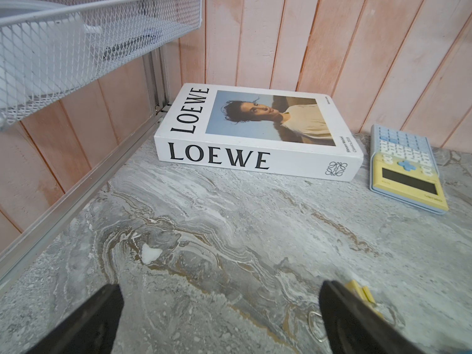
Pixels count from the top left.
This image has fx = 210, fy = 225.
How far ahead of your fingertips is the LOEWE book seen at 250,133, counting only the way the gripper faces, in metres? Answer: 0.211 metres from the fingertips.
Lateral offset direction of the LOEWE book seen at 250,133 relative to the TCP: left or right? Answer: My answer: right.
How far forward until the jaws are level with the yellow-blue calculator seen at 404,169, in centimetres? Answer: It's 18.9 centimetres.
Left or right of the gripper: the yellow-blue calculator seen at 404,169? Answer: For the yellow-blue calculator seen at 404,169, it's right.
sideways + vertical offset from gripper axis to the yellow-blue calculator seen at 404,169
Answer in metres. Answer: Move 0.246 metres to the right and 0.039 metres down.
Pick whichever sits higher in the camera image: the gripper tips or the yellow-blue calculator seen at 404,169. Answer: In the camera image, the yellow-blue calculator seen at 404,169 appears higher than the gripper tips.
